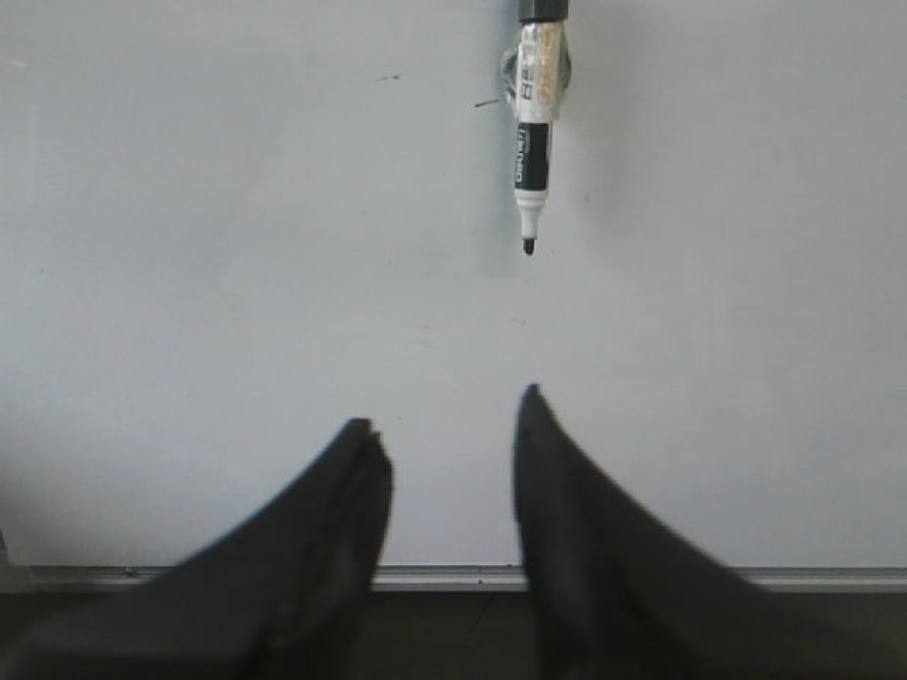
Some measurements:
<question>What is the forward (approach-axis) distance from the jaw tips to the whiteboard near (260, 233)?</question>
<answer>That'd be 0.227 m.</answer>
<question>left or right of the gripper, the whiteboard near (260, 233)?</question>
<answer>Going by the photo, left.</answer>
